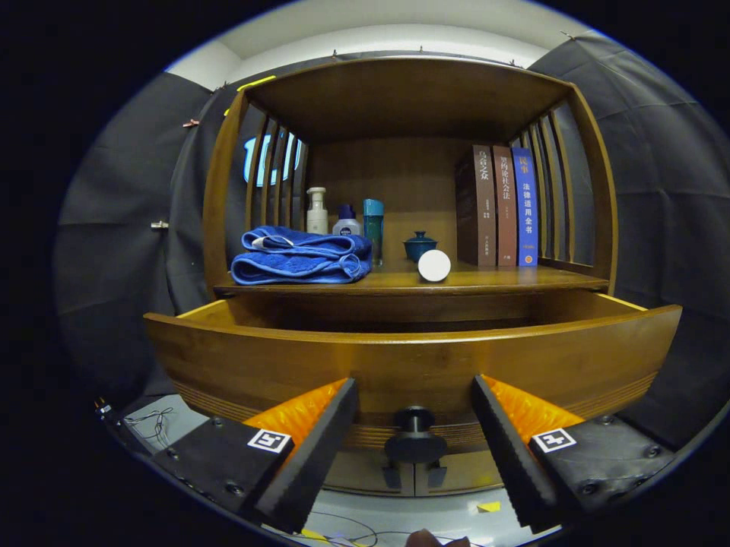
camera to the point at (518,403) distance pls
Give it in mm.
87 mm.

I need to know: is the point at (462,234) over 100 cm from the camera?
No.

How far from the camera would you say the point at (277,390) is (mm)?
152 mm.

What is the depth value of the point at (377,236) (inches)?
18.5 in.

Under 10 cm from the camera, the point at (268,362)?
No.

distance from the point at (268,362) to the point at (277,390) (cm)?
2.6 cm.

